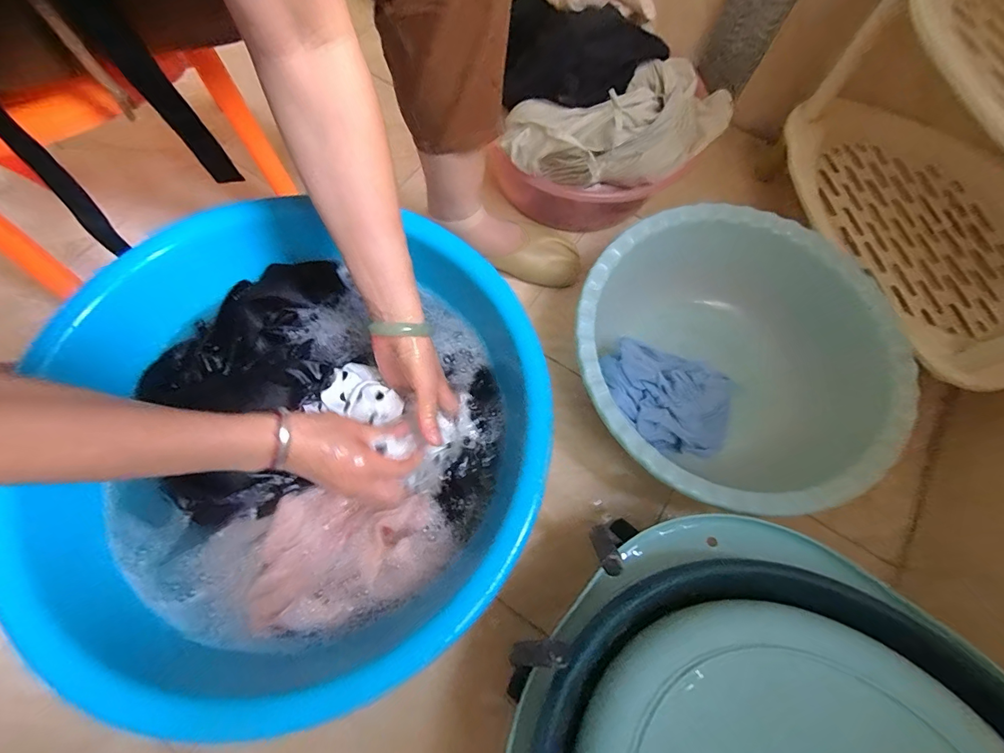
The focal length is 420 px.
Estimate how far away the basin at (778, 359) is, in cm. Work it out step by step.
Opposite edges: (578, 363), (919, 365)
Actual span ~ 43.7 cm
Apparent span = sqrt((919 - 578)**2 + (365 - 363)**2) = 341 px
Depth = focal length * actual span / apparent span = 420 * 43.7 / 341 = 53.8 cm
